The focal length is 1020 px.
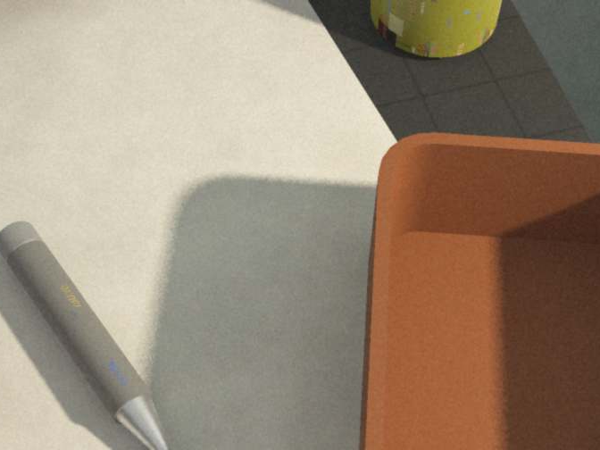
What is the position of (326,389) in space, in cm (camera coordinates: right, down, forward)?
(1.1, 6.9, 42.9)

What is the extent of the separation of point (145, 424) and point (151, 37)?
0.227m

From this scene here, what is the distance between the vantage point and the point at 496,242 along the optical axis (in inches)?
18.41

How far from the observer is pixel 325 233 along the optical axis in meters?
0.474

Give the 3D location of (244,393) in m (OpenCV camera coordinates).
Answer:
(-0.023, 0.070, 0.428)

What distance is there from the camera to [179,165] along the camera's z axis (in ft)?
1.627

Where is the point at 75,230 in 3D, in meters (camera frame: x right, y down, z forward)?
(-0.103, 0.003, 0.474)

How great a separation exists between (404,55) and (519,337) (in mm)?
176

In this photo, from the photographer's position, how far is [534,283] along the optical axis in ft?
1.494

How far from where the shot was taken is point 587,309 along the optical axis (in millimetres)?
448

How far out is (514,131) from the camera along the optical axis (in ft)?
1.678

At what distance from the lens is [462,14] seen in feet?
1.668

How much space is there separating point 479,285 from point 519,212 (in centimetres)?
3.7

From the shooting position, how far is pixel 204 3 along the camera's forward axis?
0.559m

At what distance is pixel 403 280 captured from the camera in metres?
0.456
